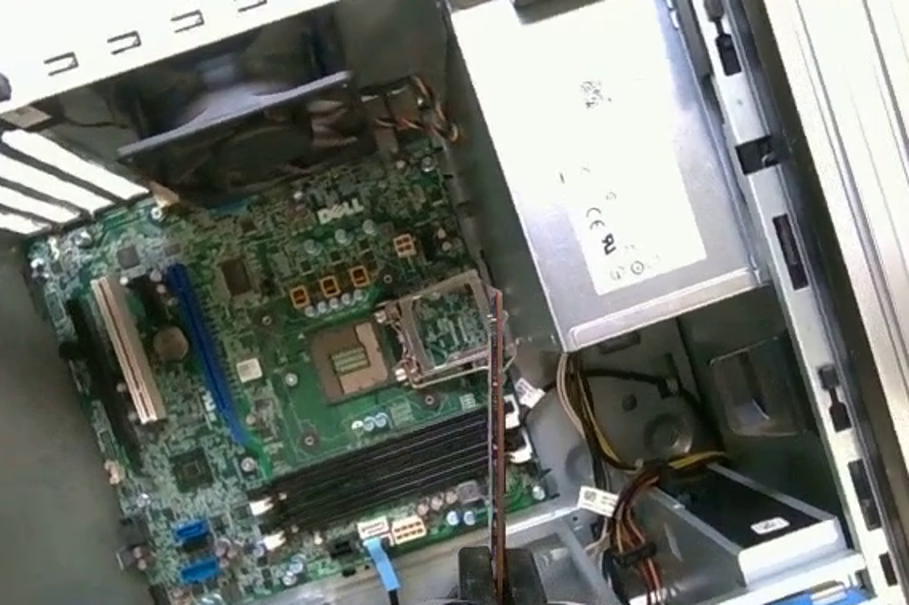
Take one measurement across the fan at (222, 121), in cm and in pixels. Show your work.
Actual span ≈ 8.8 cm
Edges: (118, 156), (351, 79)
Apparent span = √((351 - 118)² + (156 - 79)²) = 245 px
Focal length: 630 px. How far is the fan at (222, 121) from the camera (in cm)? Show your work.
Depth = focal length × actual span / apparent span = 630 × 8.8 / 245 = 22.6 cm
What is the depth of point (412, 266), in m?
0.37
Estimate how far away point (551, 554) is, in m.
0.38
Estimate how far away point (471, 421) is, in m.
0.37
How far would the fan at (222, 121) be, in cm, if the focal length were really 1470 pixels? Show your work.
Depth = focal length × actual span / apparent span = 1470 × 8.8 / 245 = 52.8 cm
